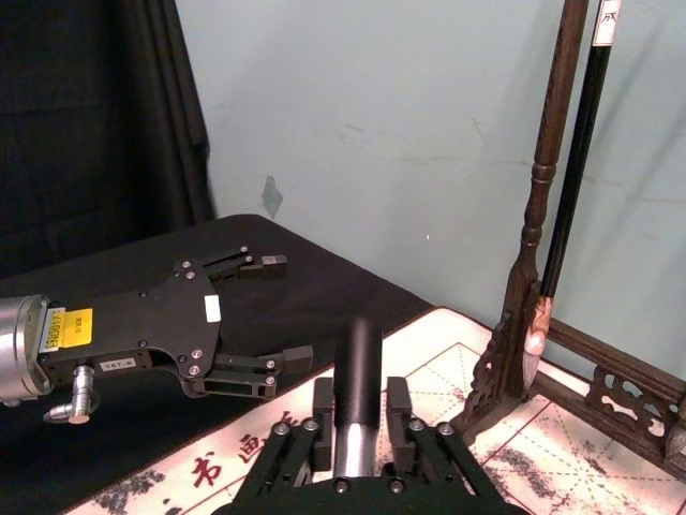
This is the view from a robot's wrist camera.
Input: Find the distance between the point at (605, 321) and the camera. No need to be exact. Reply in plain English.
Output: About 0.36 m from the camera.
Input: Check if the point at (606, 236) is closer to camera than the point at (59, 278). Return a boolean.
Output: true
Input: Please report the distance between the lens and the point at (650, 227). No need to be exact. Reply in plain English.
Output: 0.31 m or so.
